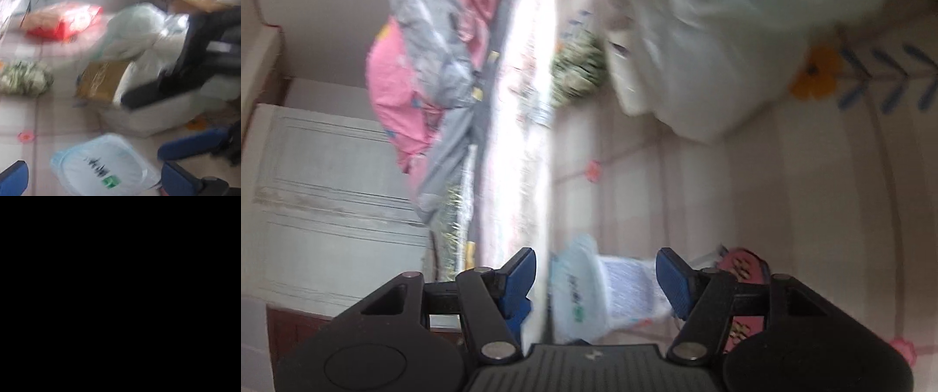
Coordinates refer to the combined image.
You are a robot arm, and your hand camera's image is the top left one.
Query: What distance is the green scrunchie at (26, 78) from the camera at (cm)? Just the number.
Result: 34
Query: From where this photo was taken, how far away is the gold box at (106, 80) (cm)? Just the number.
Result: 31
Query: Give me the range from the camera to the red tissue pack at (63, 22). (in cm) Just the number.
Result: 52
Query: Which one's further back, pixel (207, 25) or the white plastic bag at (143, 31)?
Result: white plastic bag at (143, 31)
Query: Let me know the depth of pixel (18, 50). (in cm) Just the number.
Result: 48
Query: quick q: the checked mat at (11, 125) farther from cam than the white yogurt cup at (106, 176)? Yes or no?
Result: yes
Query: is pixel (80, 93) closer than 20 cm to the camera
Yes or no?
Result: no
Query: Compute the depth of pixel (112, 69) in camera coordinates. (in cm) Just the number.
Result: 31
